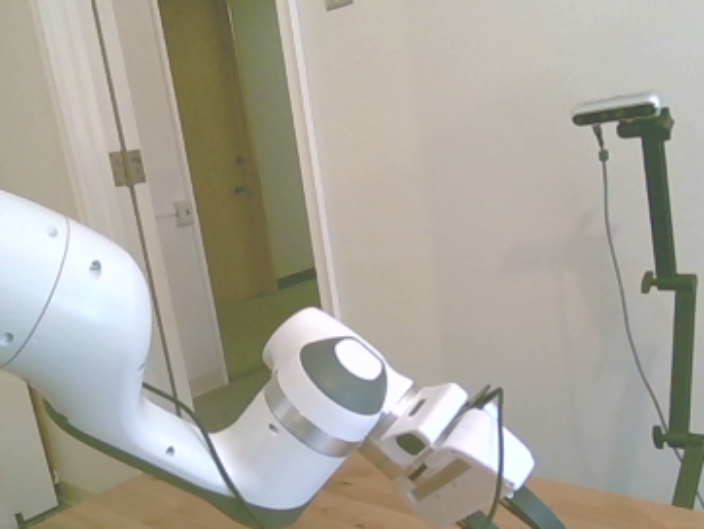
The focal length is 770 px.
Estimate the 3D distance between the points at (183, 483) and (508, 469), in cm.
26.9
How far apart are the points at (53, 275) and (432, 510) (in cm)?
45.6
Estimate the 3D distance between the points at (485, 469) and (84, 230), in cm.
37.6
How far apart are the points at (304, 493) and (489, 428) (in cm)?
16.8
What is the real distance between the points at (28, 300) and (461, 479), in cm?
40.5
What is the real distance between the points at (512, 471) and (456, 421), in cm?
6.7
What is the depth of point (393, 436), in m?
0.70
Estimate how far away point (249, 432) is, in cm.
64.9
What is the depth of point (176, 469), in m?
0.61
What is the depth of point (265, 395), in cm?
65.3
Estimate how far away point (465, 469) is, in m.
0.69
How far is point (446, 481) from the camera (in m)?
0.73
